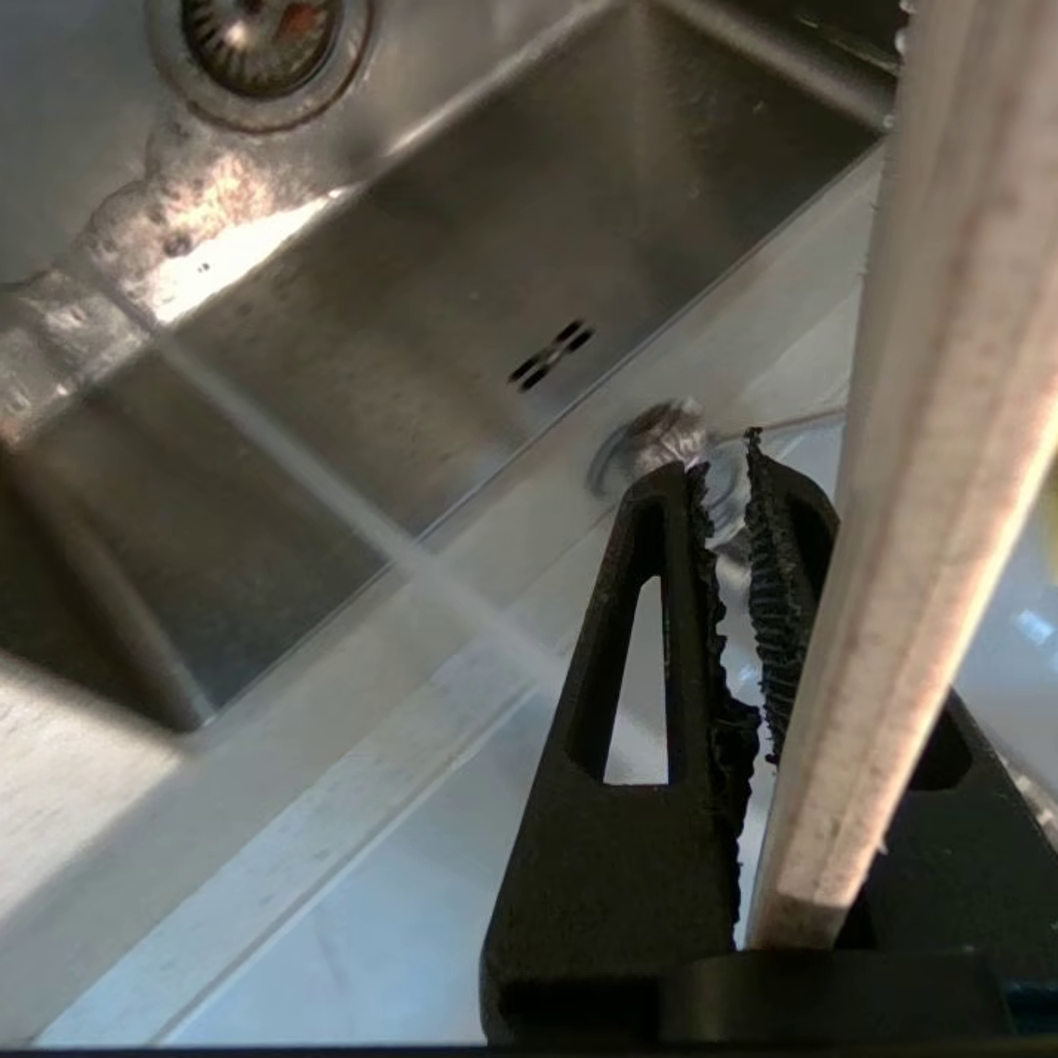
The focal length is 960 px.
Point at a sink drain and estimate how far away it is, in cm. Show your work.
Location: (255, 48)
Opposite edges: (156, 61), (357, 61)
Apparent size = 357 - 156 = 201 px
Real size ≈ 10.1 cm
Distance from the camera = focal length * real size / apparent size = 960 * 10.1 / 201 = 48.2 cm
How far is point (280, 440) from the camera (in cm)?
48.7
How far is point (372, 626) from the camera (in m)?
0.457
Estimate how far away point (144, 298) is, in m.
0.492
